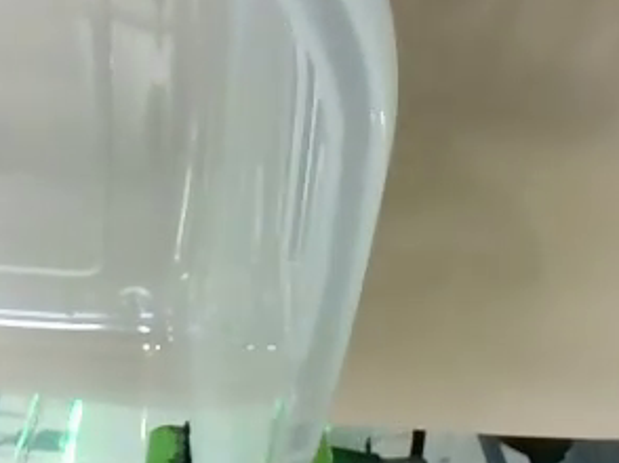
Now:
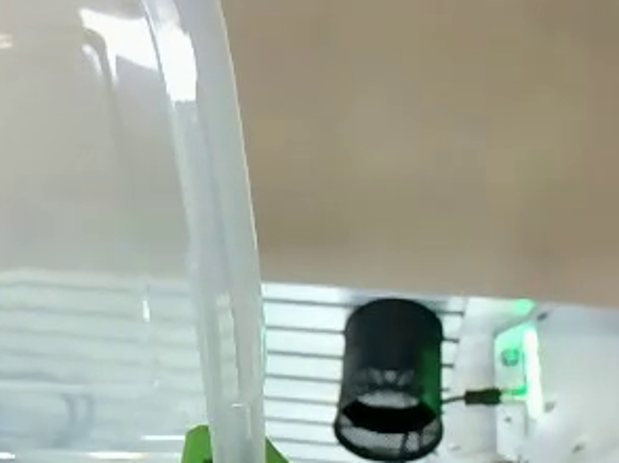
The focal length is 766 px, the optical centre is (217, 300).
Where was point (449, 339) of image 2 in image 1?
hidden
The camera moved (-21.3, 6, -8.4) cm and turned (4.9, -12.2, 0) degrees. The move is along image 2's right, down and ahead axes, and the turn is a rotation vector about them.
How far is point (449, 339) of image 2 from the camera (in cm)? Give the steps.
Same point in image 1: hidden, so can't triangulate
Depth by eye: about 57.9 cm
